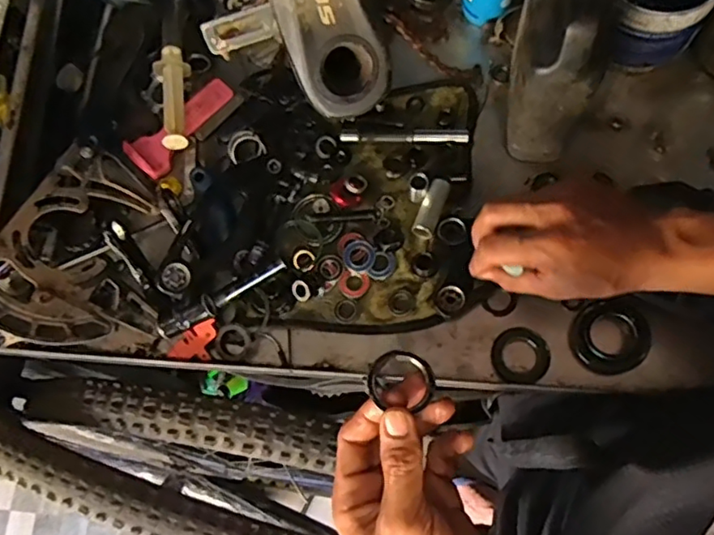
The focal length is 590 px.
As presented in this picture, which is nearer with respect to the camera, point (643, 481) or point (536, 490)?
point (643, 481)

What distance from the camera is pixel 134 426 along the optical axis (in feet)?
2.339

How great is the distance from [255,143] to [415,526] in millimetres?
392

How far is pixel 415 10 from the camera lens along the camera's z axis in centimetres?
60.6

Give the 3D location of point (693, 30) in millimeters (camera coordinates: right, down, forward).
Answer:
(290, -205, 511)

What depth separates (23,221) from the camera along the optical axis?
495mm

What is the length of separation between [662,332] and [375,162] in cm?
29.4

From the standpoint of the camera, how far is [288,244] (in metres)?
0.553

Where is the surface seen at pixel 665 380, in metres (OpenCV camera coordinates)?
(0.256, 0.094, 0.491)

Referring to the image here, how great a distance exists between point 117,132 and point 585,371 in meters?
0.507

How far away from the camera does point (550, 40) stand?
0.410 meters

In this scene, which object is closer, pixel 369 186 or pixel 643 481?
pixel 643 481

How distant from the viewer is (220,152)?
1.922 ft

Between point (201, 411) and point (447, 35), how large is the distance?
0.510 meters

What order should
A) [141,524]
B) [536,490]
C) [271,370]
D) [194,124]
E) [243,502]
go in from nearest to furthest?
1. [536,490]
2. [271,370]
3. [194,124]
4. [141,524]
5. [243,502]

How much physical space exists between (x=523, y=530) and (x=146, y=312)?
1.201ft

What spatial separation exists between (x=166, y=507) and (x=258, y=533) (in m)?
0.119

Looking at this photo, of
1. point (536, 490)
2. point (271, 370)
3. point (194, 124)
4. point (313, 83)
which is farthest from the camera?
point (194, 124)

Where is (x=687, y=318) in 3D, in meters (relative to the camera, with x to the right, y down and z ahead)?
(0.273, 0.043, 0.489)

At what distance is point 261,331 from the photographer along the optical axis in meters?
0.536

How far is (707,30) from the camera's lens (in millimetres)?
530

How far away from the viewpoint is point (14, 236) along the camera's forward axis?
488 mm
